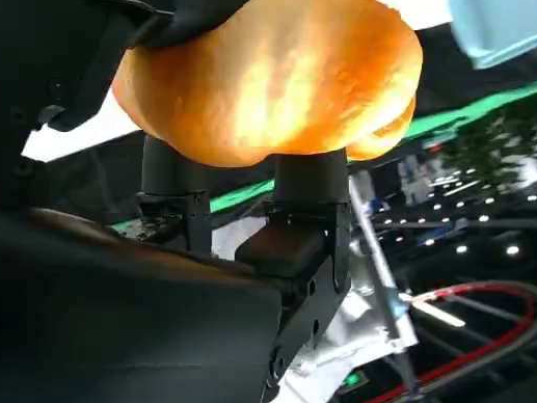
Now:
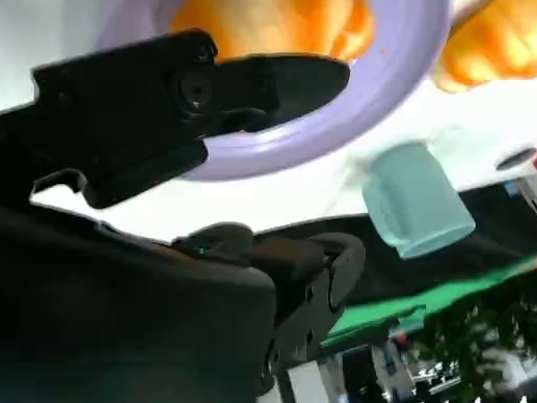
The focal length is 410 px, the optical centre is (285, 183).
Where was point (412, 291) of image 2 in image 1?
[459, 104]
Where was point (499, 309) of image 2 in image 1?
[525, 117]
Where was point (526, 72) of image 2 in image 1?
out of view
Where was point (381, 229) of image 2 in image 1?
[464, 41]
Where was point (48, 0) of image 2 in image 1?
out of view
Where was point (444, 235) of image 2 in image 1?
[525, 43]
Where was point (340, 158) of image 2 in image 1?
out of view
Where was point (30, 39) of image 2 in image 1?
out of view
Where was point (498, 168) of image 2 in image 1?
out of view
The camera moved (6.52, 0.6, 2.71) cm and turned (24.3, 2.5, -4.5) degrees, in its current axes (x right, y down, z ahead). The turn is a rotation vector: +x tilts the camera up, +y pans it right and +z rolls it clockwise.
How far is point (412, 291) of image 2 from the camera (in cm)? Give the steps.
Same point in image 1: (459, 104)
Lens distortion: small
With the camera's turn undone = (459, 104) rotated by (-24.3, -2.5, 4.5) degrees = (439, 294)
Parallax in x = 439 - 412 = 27 px
Pixels from centre = 439 - 285 = 154 px
Depth = (focal length * move right - pixels from centre * move ahead) / parallax = (410 * 6.52 - 154 * 2.71) / 27 = (2673.2 - 417.34) / 27 = 2255.86 / 27 = 83.6 cm
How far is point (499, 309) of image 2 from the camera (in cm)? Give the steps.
Same point in image 1: (525, 117)
Lens distortion: small
With the camera's turn undone = (525, 117) rotated by (-24.3, -2.5, 4.5) degrees = (506, 312)
Parallax in x = 506 - 499 = 7 px, too small to triangulate
Depth: about 381.3 cm
